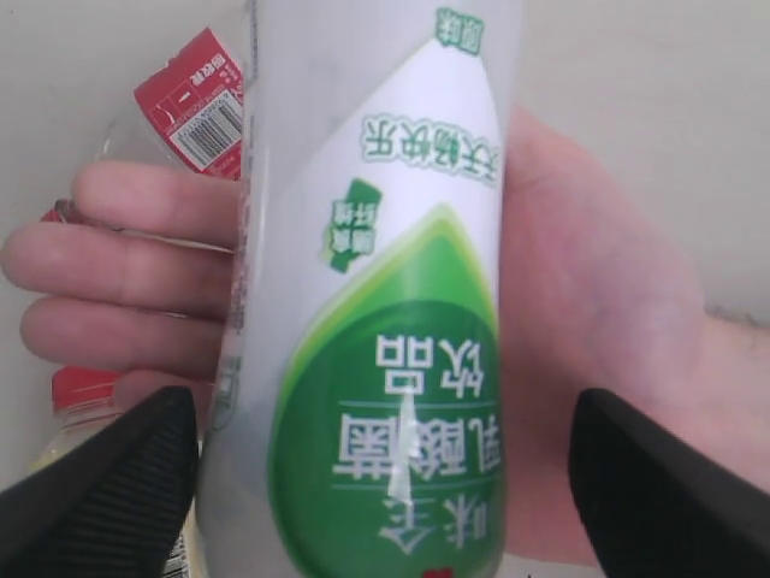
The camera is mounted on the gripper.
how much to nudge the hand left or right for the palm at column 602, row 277 right 0.046 meters
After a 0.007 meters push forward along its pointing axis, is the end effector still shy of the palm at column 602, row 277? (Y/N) Y
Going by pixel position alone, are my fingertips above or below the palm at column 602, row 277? below
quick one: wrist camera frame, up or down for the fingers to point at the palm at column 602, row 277 up
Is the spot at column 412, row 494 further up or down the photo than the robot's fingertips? down
